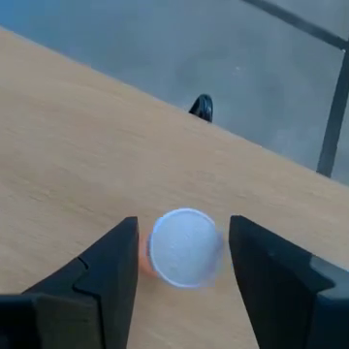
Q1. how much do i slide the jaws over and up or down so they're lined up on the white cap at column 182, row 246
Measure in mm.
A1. left: 3 and down: 3

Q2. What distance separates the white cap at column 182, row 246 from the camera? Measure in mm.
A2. 104

